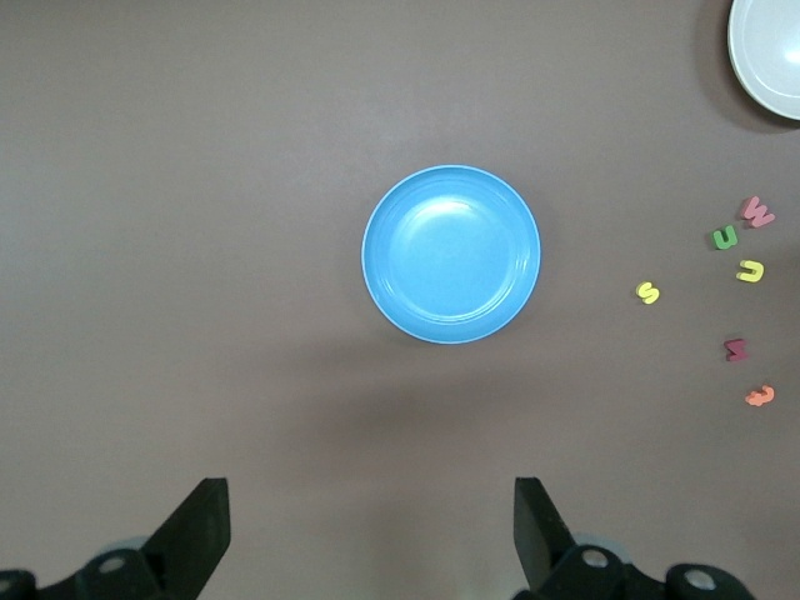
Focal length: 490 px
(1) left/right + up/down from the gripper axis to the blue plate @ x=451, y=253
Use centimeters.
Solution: Right by 6.4 cm and up by 8.7 cm.
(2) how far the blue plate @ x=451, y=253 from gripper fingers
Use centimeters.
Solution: 41.4 cm.
